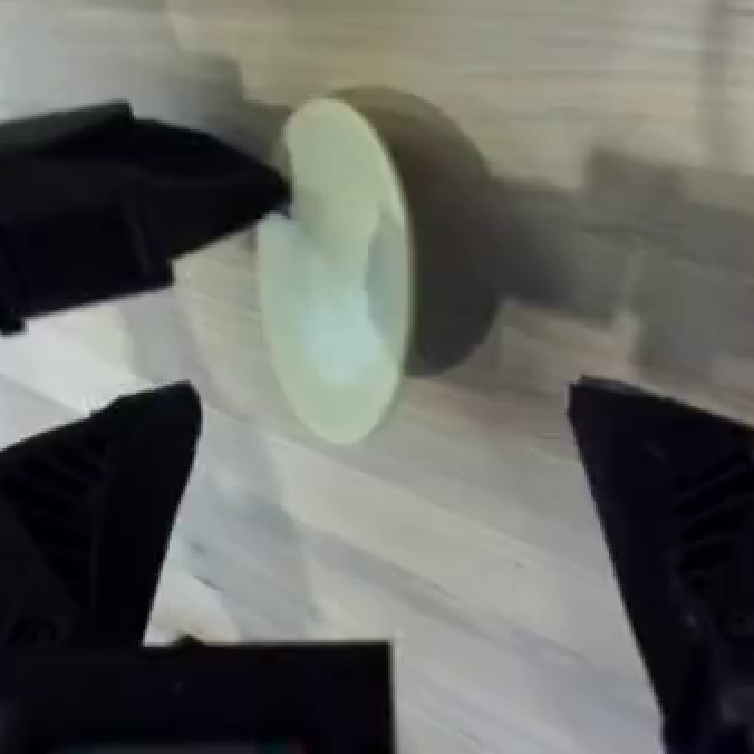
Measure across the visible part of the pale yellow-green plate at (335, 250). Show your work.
Physical span ≈ 11.4 cm
Opposite edges: (325, 98), (345, 441)
Span in the image = √((345 - 325)² + (441 - 98)²) = 344 px
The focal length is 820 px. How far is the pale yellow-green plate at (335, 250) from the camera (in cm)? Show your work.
Distance from the camera = focal length · physical span / span in the image = 820 · 11.4 / 344 = 27.2 cm
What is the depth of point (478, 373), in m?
0.294
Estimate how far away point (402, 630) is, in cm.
39.0
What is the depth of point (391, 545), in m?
0.367
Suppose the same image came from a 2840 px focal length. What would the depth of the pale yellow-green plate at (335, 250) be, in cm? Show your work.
Distance from the camera = focal length · physical span / span in the image = 2840 · 11.4 / 344 = 94.1 cm
